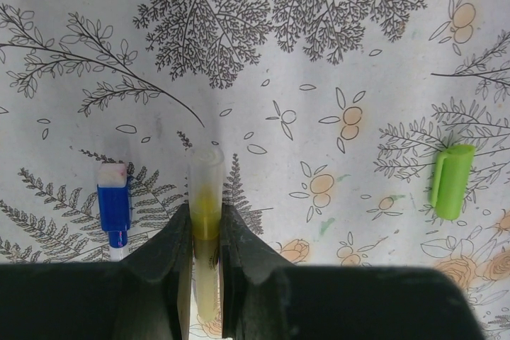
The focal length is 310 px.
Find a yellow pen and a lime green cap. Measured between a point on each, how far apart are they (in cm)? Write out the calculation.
Yellow pen: at (205, 168), depth ≈ 13.9 cm
Lime green cap: at (454, 161), depth ≈ 15.2 cm
Gap in the image plane ≈ 12.5 cm
Depth gap = 15.2 - 13.9 = 1.3 cm
Straight-line distance = sqrt(gap in the image plane^2 + depth gap^2) = sqrt(12.5^2 + 1.3^2) = 12.6 cm
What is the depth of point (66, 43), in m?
0.116
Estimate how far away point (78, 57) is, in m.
0.118
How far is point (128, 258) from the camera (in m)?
0.082
